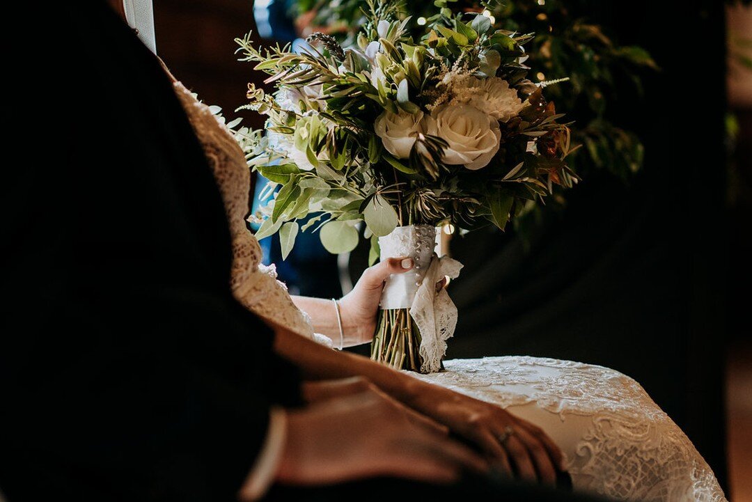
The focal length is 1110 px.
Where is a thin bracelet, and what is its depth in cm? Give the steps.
Pixel: (339, 323)
Endpoints: (335, 299), (341, 349)
Size in the image = sqrt((341 - 335)^2 + (349 - 299)^2) = 50 px
Actual size ≈ 5.7 cm
Depth = focal length * actual size / size in the image = 1110 * 5.7 / 50 = 126.5 cm
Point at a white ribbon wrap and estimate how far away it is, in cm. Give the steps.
Pixel: (422, 289)
Endpoints: (406, 226), (440, 367)
Size in the image = sqrt((440 - 406)^2 + (367 - 226)^2) = 145 px
Actual size ≈ 15.1 cm
Depth = focal length * actual size / size in the image = 1110 * 15.1 / 145 = 115.6 cm
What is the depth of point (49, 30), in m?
0.75
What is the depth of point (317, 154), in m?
1.11
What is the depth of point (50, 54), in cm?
74.2
